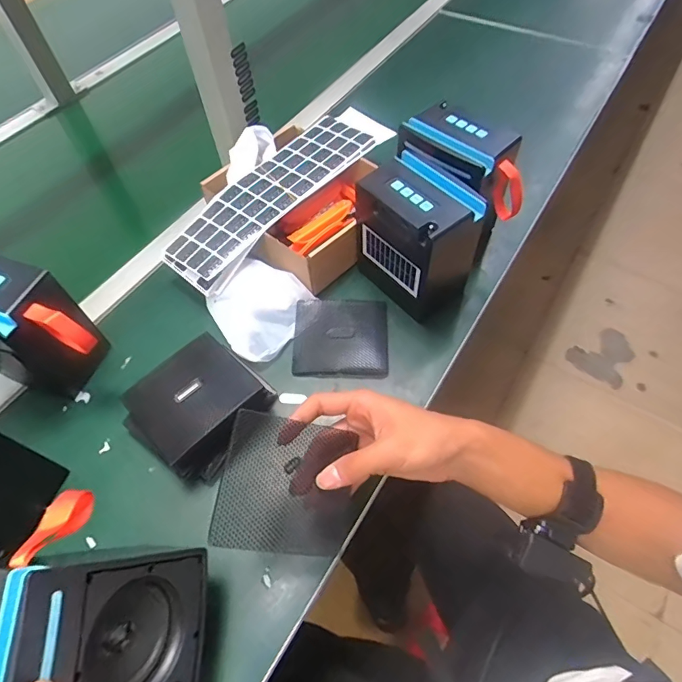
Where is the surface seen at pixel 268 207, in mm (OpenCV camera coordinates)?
(-89, -164, 555)

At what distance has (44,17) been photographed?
116.0 cm

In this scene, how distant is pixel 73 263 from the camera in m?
1.040

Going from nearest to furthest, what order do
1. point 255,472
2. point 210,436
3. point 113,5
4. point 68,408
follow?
point 255,472 → point 210,436 → point 68,408 → point 113,5

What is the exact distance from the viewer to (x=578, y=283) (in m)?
1.474

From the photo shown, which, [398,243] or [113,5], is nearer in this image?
[398,243]

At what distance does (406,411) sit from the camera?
0.380 meters

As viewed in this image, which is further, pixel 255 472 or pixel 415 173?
pixel 415 173

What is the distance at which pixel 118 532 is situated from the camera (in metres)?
0.441

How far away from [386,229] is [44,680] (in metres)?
0.434

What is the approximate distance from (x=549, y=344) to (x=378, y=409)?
1134 millimetres

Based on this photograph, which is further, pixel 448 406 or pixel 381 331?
pixel 448 406

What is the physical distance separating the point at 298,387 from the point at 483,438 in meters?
0.211

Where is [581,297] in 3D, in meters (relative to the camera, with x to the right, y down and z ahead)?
(0.766, -0.139, 1.446)

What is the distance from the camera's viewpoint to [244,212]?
21.74 inches

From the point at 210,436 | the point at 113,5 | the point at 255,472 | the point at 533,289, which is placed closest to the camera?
the point at 255,472

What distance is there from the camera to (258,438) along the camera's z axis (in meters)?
0.362

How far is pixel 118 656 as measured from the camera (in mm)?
306

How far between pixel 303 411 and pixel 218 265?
0.746ft

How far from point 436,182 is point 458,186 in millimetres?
24

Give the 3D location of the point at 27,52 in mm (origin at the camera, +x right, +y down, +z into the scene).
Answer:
(-521, -480, 755)

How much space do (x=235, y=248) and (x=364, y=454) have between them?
0.970 ft

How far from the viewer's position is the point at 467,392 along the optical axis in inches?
58.05
